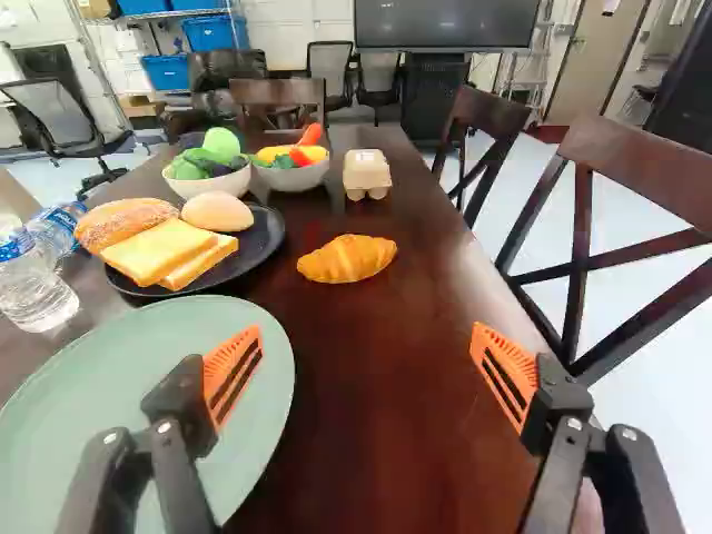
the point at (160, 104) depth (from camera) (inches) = 108.7
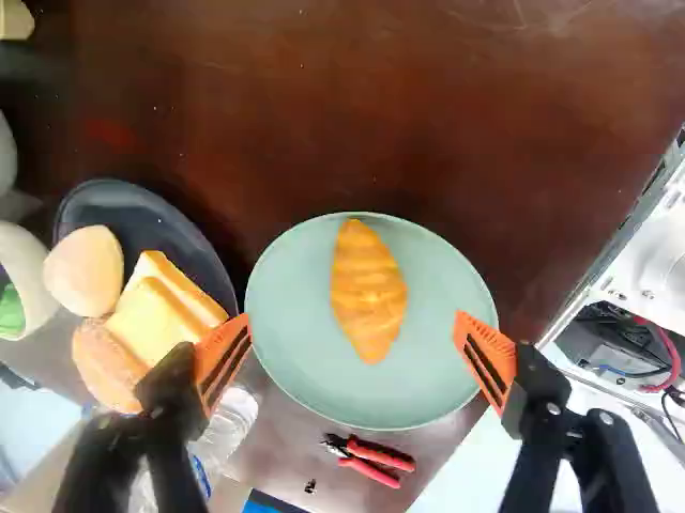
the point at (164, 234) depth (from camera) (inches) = 10.9
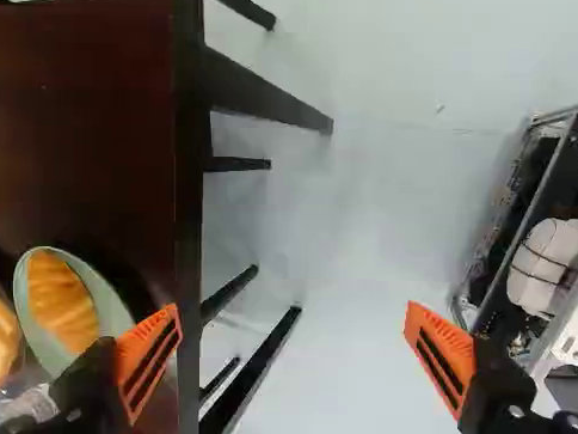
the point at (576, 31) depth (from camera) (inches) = 26.5
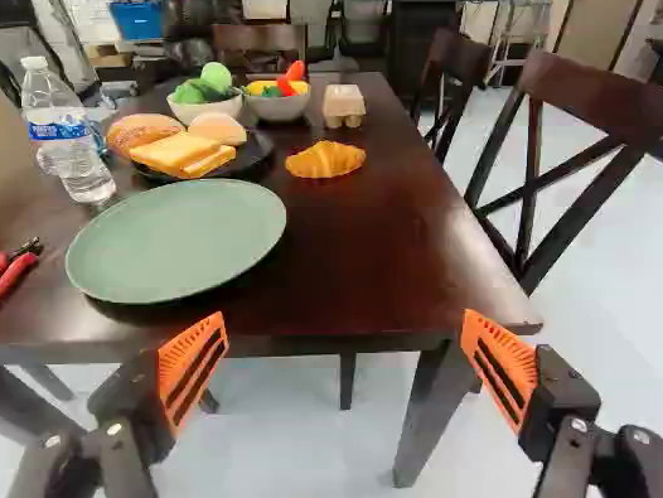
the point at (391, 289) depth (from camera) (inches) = 12.2
